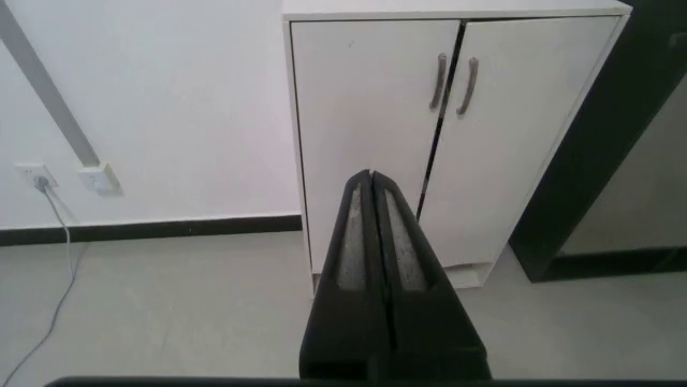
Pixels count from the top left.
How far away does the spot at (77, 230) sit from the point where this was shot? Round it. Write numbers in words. One hundred twenty-five centimetres.
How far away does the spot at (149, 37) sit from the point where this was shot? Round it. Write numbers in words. Eighty-four centimetres.
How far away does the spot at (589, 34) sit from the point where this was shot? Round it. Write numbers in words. Sixty-one centimetres.
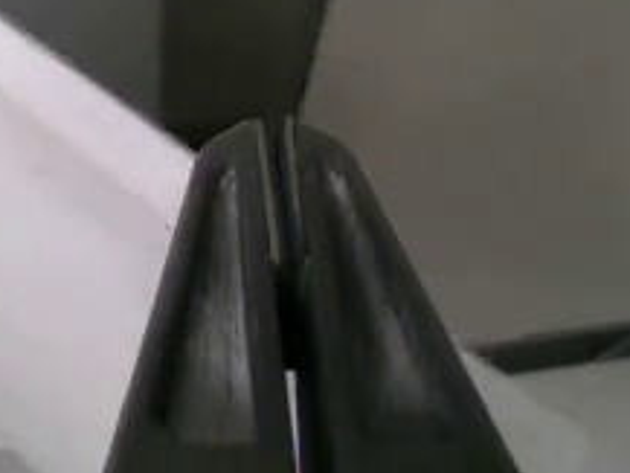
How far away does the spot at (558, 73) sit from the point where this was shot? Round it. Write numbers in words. Forty-eight centimetres.
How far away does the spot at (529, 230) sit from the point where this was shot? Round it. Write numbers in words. Sixty-eight centimetres.
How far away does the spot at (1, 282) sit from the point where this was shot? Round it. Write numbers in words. Twenty-eight centimetres.
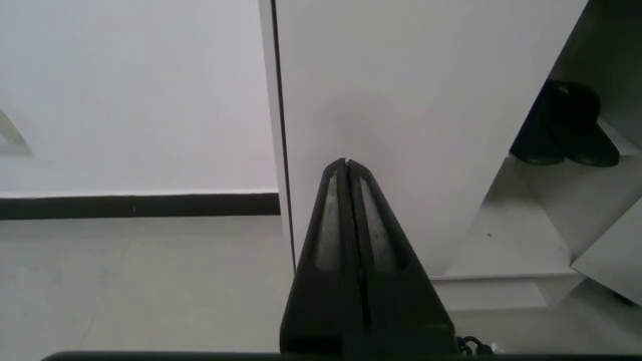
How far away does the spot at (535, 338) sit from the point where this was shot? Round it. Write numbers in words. Sixty-eight centimetres.
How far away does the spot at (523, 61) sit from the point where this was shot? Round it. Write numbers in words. Thirty-two centimetres.
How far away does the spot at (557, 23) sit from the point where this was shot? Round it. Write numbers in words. Twenty-nine centimetres.
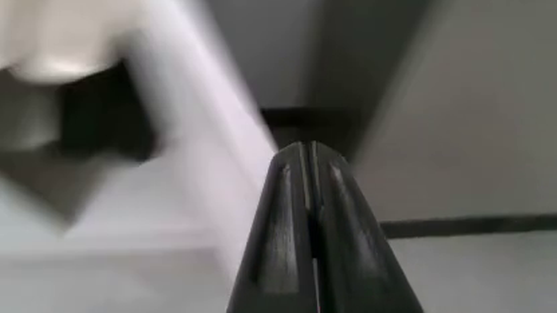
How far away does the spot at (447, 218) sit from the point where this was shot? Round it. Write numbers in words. Ninety-one centimetres.
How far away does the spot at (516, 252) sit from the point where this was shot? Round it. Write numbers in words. One hundred four centimetres.
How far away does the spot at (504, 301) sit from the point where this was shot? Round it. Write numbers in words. One hundred centimetres.
